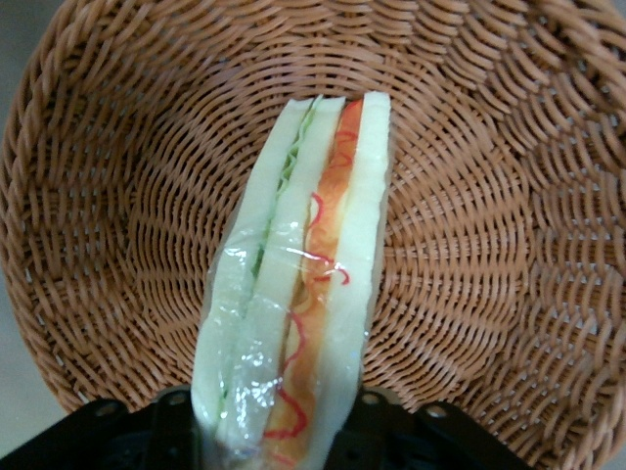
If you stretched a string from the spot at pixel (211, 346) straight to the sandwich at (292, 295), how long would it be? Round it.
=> 0.03 m
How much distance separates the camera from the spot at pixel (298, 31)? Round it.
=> 0.18 m
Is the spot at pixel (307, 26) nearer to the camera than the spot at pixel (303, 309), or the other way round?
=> the spot at pixel (303, 309)
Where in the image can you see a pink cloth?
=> no pink cloth visible
